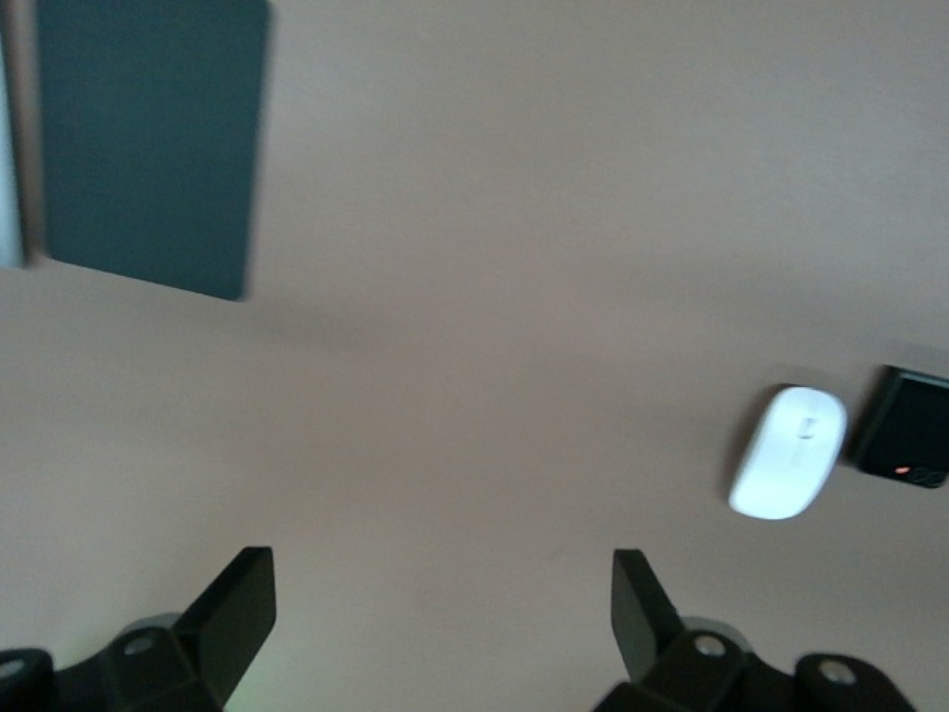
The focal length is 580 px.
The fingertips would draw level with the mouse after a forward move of 25.4 cm.
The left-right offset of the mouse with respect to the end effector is 24.2 cm right.
